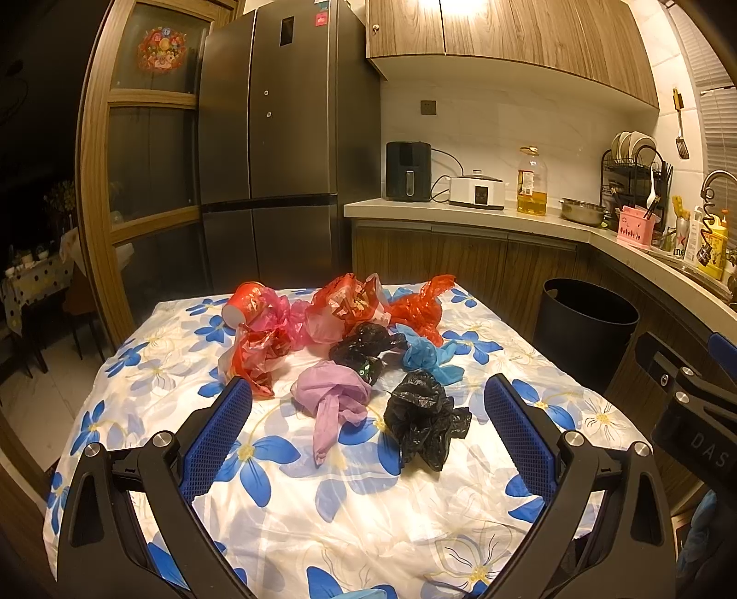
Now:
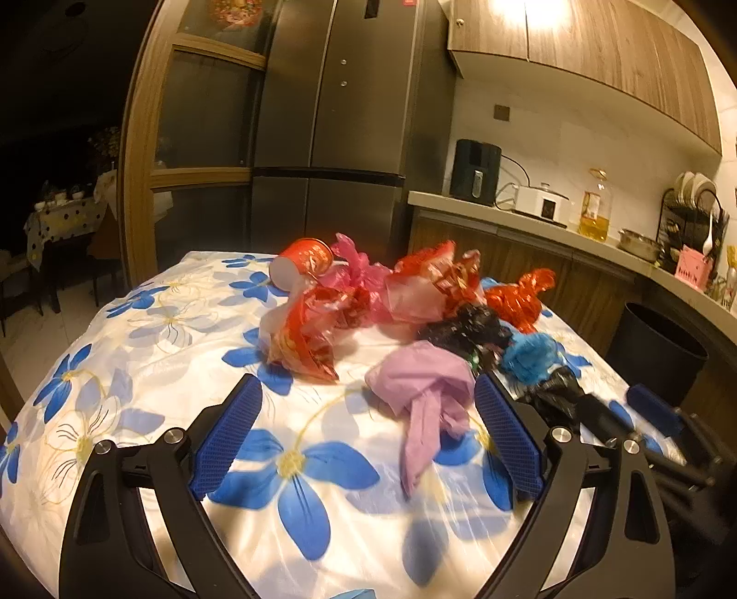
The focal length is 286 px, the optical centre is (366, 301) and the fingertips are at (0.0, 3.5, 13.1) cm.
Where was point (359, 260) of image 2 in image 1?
[280, 303]
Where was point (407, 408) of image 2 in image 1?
[317, 408]
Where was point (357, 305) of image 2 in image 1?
[279, 341]
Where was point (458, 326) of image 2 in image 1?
[353, 344]
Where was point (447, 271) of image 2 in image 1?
[342, 302]
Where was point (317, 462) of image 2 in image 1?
[261, 449]
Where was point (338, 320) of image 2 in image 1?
[268, 353]
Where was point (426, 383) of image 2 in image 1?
[325, 391]
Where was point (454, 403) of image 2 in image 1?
[352, 401]
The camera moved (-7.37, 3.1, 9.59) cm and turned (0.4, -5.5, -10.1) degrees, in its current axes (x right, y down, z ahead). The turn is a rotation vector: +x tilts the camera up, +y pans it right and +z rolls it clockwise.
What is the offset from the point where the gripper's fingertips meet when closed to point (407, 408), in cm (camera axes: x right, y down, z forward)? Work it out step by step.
Same point in image 1: (317, 408)
Lens distortion: too large to triangulate
Estimated depth ≈ 20.0 cm
Right of the camera ≈ 3.1 cm
Down from the camera ≈ 7.9 cm
From the fingertips = (right, down, depth) - fingertips = (3.1, 7.9, 20.0) - (0.0, 3.5, 13.1) = (3.1, 4.4, 6.9) cm
If I closed now, would that point be between the fingertips? no
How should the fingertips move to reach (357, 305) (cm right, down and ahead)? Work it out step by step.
Same point in image 1: (279, 341)
Lens distortion: too large to triangulate
Estimated depth ≈ 25.3 cm
Right of the camera = (x - centre x) × depth / focal length = (357 - 366) × 25.3 / 286 = -0.8 cm
Down from the camera = (y - centre y) × depth / focal length = (305 - 301) × 25.3 / 286 = 0.4 cm
From the fingertips = (right, down, depth) - fingertips = (-0.8, 0.4, 25.3) - (0.0, 3.5, 13.1) = (-0.8, -3.1, 12.2) cm
If I closed now, would that point be between the fingertips? no
